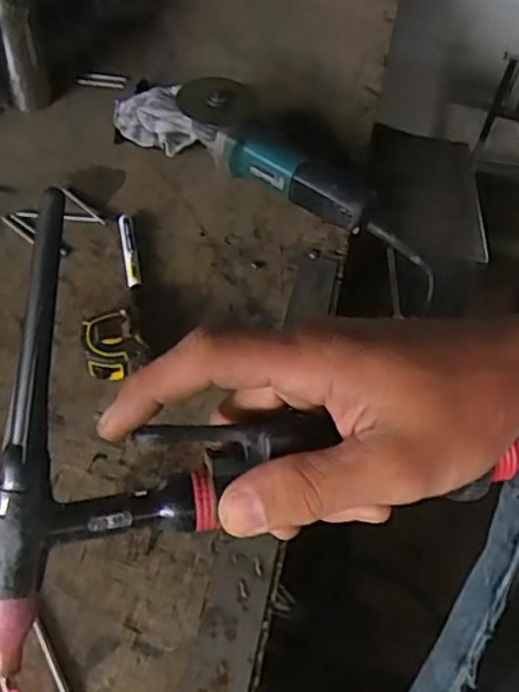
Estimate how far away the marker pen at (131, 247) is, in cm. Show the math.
Edge pixels: (124, 214), (135, 288)
Real size parallel to the image plane ≈ 8.7 cm
Size in pixels = √((135 - 124)² + (288 - 214)²) = 75 px
Focal length ≈ 680 px
Depth = focal length · real size / size in pixels = 680 · 8.7 / 75 = 78.9 cm
